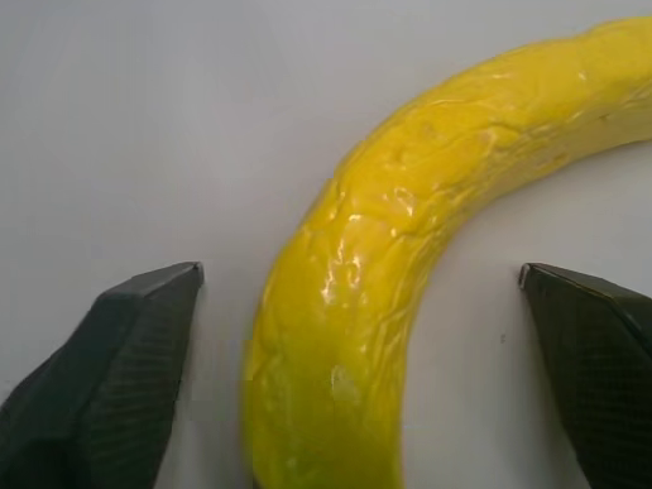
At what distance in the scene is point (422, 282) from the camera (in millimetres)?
88

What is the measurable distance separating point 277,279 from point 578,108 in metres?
0.06

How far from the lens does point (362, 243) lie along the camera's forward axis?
77 mm

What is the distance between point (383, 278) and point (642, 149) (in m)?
0.08

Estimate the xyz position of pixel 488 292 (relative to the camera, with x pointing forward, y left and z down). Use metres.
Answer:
(0.101, -0.033, 0.010)

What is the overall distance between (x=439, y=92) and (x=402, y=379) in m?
0.05

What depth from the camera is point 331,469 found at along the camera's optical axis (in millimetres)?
67

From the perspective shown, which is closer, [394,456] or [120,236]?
[394,456]

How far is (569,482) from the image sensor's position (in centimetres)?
8.6

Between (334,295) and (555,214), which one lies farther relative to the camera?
(555,214)

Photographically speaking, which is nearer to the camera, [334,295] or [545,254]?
[334,295]

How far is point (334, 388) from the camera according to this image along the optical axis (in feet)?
0.23

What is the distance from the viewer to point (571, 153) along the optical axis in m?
0.10

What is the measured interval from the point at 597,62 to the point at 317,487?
0.09 meters

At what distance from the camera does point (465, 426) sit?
90 millimetres

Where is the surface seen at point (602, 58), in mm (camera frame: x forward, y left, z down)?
(92, -51, -35)

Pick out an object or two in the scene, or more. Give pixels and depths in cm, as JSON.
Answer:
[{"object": "banana", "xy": [411, 316], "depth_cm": 8.3}]

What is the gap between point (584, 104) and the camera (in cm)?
9.0
